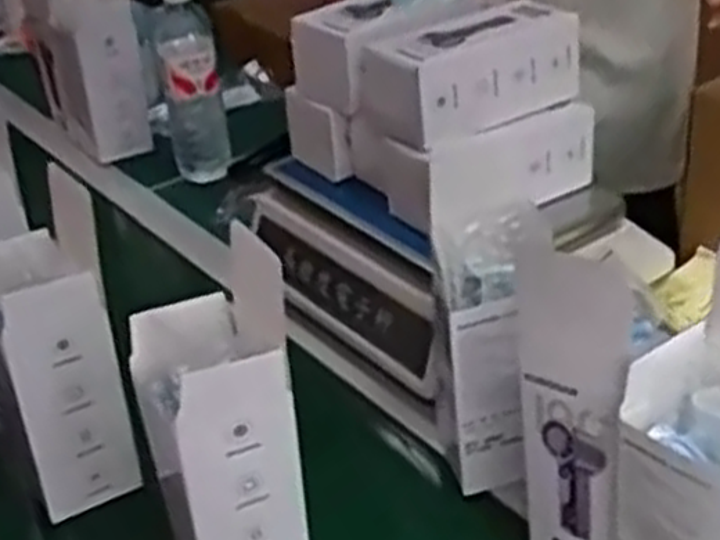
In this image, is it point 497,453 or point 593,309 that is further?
point 497,453

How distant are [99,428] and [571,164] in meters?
0.423

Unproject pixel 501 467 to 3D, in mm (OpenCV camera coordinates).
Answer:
(99, 138, 736)

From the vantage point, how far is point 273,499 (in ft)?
2.099

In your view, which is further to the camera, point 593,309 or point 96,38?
point 96,38

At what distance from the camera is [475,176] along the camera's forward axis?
67.7cm

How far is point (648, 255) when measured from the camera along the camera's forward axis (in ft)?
3.068

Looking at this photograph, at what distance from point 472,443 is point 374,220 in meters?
0.273

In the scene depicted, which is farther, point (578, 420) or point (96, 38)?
point (96, 38)

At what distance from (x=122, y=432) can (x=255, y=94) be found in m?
0.749

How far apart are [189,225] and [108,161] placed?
0.134m

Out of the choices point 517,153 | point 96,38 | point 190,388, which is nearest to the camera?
point 190,388

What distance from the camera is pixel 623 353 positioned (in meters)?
0.568

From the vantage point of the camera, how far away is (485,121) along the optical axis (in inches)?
32.54

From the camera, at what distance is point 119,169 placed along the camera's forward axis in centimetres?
126.7

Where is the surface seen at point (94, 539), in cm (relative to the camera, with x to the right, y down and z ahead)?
(-19.9, 20.2, 79.7)

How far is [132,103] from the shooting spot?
1.245 m

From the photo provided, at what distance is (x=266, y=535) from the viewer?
0.653 m

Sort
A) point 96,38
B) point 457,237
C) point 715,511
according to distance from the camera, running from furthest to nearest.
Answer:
point 96,38 > point 457,237 > point 715,511

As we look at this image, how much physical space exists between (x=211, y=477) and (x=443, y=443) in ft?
0.797

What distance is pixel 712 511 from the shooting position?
0.536 m

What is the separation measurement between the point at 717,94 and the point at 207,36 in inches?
21.00

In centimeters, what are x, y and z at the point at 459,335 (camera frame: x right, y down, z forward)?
(6.3, 4.2, 67.2)
